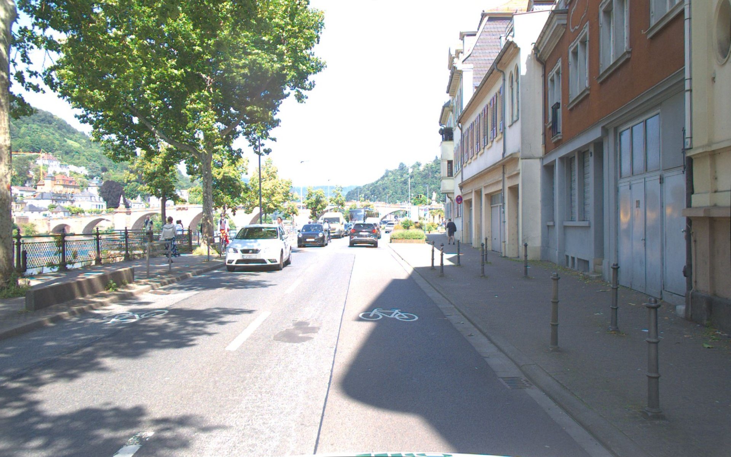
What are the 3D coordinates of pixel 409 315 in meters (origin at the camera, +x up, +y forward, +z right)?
(-1.43, 10.23, 0.63)

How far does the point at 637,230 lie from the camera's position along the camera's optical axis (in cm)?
1270

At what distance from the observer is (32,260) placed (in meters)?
17.7

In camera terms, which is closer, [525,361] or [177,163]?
[525,361]

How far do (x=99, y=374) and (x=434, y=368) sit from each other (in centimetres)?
346

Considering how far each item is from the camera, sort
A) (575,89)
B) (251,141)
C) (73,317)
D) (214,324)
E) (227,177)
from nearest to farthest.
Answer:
(214,324)
(73,317)
(575,89)
(251,141)
(227,177)

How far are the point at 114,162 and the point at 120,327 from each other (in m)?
22.6

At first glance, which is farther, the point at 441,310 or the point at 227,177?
the point at 227,177

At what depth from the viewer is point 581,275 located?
607 inches

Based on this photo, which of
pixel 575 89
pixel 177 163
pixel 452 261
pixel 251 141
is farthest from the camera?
pixel 177 163

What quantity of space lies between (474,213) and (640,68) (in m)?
23.6

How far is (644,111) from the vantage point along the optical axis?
39.8 ft

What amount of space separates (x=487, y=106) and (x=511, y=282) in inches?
700

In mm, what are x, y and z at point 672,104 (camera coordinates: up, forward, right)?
(1965, 10539, 5166)

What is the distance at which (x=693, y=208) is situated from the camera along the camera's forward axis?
8.57 meters

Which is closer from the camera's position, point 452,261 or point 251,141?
point 452,261

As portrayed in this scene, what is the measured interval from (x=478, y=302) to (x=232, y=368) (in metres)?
5.99

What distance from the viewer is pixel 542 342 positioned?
24.9 feet

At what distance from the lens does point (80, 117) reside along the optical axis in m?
29.3

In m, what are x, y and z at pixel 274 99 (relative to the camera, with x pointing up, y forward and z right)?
(5.81, 29.85, -4.70)

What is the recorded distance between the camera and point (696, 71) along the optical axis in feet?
28.6

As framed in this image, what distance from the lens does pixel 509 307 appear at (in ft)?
34.6

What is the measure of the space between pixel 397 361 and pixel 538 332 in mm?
2503
